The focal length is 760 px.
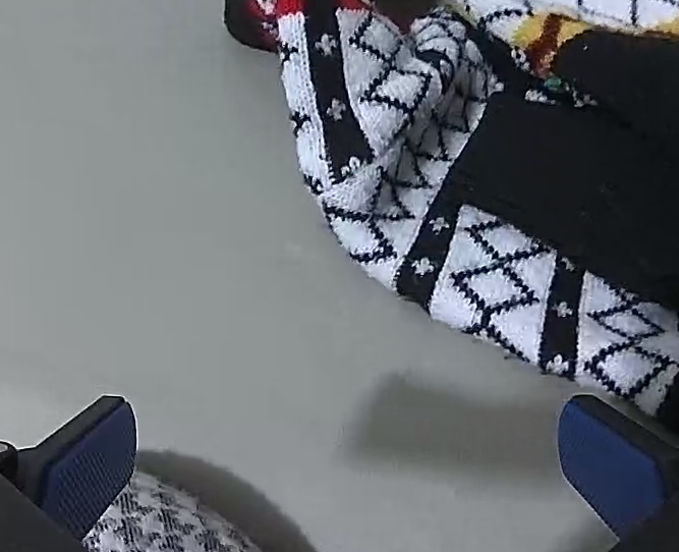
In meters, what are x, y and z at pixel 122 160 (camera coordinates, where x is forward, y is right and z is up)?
(0.362, -0.107, 0.055)

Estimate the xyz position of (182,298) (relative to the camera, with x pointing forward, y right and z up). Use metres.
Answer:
(0.320, -0.066, -0.010)

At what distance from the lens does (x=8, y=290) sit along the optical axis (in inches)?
12.59

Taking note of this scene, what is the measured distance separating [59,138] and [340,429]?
0.685 ft

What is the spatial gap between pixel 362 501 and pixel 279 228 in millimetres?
128

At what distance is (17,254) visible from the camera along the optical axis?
33.2 cm

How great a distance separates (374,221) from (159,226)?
10.1 cm

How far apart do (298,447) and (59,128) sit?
21.0cm

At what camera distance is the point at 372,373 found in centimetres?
30.4

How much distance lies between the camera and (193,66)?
39.9 cm

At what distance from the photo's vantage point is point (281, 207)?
34.6 centimetres

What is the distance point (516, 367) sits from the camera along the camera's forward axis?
30.3 cm

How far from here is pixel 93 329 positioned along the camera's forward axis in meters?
0.311

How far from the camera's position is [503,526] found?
0.268m

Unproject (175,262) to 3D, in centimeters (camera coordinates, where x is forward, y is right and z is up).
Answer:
(33.1, -7.2, 0.5)

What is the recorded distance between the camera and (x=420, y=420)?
0.294 meters
